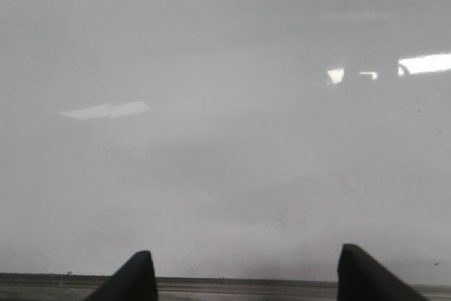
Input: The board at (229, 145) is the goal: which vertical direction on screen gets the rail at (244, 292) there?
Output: Up.
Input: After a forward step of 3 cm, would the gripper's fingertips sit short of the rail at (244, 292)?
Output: Yes.
